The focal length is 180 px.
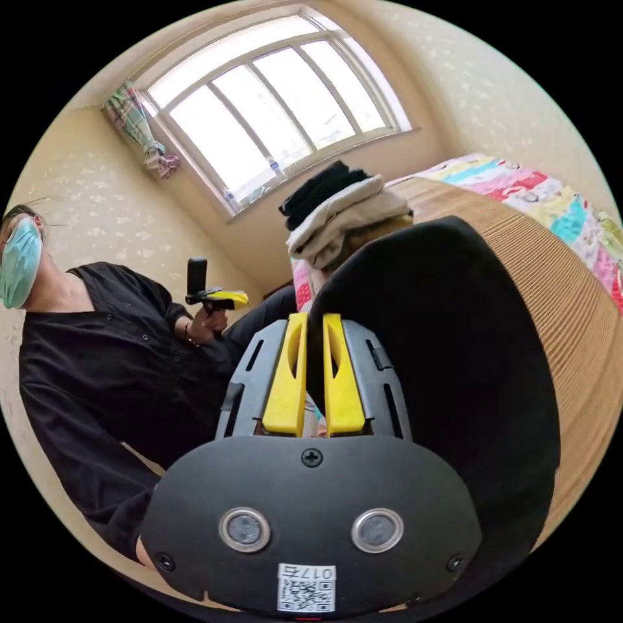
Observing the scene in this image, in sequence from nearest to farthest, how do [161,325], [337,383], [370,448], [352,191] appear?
[370,448]
[337,383]
[352,191]
[161,325]

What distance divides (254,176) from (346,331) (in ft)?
5.477

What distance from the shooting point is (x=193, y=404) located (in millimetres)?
370

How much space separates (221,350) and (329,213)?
47.9cm

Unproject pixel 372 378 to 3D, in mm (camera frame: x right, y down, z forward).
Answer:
(27, 27, 74)

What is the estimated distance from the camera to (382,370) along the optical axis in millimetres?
77

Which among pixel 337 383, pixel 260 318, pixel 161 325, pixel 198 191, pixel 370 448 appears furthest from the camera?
pixel 198 191

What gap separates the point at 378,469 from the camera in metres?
0.039

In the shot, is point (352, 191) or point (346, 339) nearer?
point (346, 339)

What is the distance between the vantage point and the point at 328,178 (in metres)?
0.459

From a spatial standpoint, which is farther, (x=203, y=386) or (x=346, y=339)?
(x=203, y=386)

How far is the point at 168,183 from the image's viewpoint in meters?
1.058

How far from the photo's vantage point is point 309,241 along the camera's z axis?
33.8 centimetres

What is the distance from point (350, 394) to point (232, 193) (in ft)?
5.751

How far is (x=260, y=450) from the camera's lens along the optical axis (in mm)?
45

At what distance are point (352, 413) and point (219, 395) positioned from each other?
1.623 feet

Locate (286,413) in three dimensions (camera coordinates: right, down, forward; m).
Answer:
(-0.008, 0.036, 0.062)

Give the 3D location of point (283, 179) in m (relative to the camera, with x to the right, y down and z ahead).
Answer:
(-0.209, -1.099, 1.208)

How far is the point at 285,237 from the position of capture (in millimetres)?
1495

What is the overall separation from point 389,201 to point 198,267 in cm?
44.6

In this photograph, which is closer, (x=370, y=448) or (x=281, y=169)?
(x=370, y=448)

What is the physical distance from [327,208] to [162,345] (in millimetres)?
502

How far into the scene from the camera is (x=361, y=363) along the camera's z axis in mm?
80
